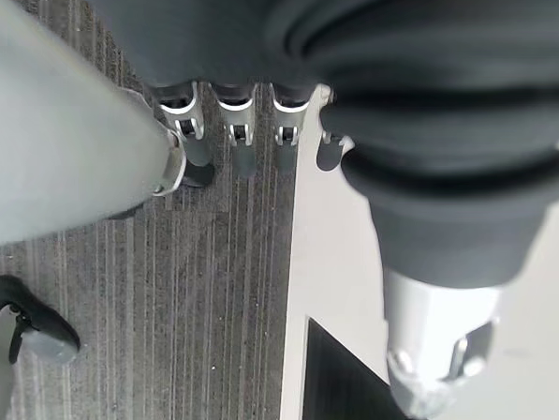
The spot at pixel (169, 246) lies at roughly 54 centimetres from the camera.
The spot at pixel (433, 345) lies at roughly 8 centimetres from the camera.
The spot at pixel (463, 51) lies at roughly 4 centimetres from the camera.
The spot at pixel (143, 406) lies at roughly 55 centimetres from the camera.
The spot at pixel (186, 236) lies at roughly 55 centimetres from the camera.
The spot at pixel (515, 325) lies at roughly 19 centimetres from the camera.
